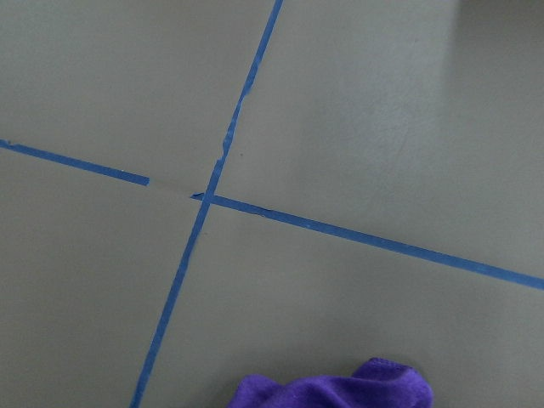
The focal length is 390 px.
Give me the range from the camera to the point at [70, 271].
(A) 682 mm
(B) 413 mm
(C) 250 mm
B
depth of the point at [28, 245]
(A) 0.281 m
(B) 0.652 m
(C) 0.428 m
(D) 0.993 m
C
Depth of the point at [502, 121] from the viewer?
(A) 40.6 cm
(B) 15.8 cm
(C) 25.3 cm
A
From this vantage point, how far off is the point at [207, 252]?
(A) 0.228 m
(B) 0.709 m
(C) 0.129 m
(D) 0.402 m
D
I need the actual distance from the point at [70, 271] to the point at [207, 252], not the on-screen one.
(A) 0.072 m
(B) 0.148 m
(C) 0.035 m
B
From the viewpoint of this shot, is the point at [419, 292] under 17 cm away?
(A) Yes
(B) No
B
